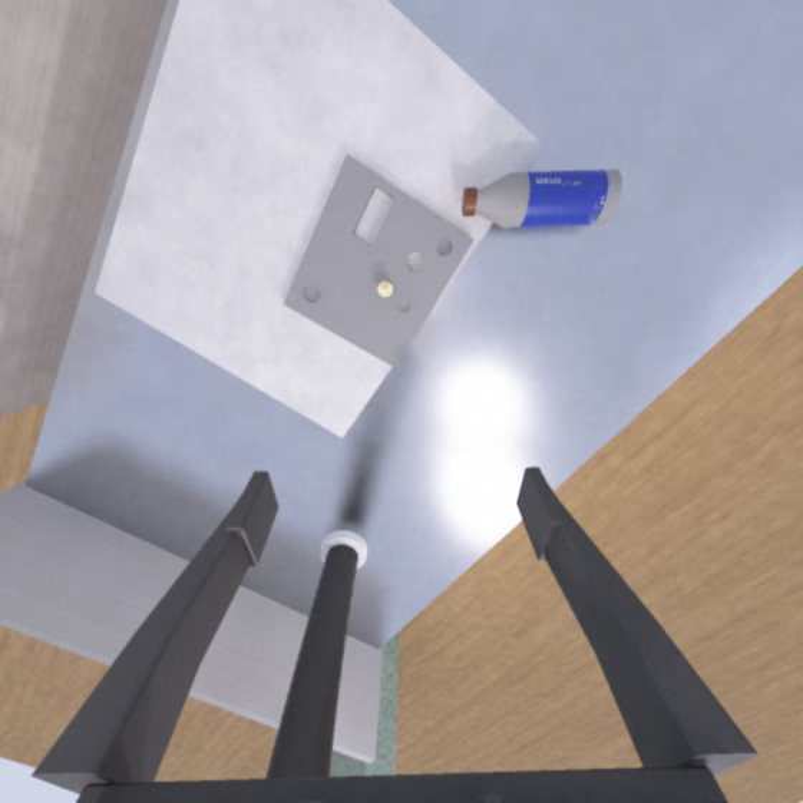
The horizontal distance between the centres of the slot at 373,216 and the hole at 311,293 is 0.129 m.
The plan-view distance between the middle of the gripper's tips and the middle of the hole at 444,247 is 0.123 m.
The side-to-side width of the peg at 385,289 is 0.020 m.
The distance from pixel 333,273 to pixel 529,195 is 0.256 m.
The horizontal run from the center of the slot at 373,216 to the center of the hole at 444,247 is 0.100 m.
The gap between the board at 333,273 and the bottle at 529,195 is 0.017 m.
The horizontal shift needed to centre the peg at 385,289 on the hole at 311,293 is 0.104 m.
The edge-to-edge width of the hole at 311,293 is 0.024 m.
